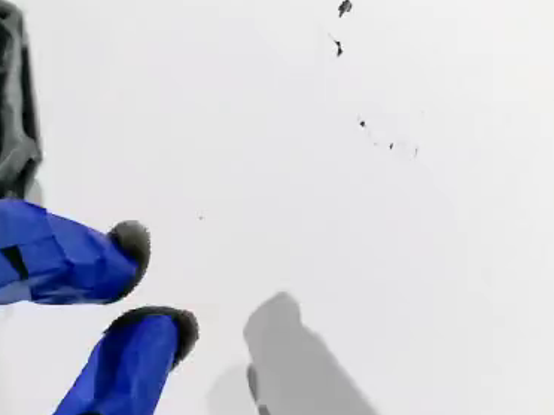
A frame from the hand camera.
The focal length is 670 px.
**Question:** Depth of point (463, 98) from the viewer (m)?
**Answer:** Around 0.122 meters

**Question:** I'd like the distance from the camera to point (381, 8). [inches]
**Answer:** Around 5.6 inches

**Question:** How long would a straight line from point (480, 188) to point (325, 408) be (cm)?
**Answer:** Around 5.3 centimeters

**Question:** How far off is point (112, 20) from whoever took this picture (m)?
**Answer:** Around 0.270 meters

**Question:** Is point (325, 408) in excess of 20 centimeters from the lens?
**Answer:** No

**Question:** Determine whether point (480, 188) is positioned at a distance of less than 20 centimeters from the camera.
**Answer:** Yes

